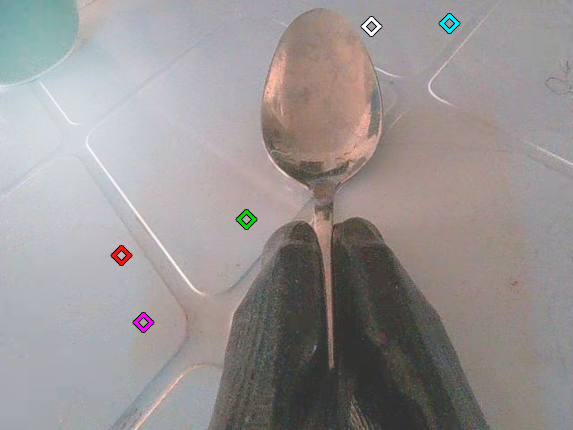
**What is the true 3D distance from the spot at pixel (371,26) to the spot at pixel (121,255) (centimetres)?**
approx. 14.1 centimetres

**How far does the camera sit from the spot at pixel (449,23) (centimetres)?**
approx. 15.5 centimetres

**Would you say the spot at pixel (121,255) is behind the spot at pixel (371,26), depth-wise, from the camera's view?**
no

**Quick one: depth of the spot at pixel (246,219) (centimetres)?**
approx. 11.4 centimetres

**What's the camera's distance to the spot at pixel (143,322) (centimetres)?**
approx. 10.1 centimetres

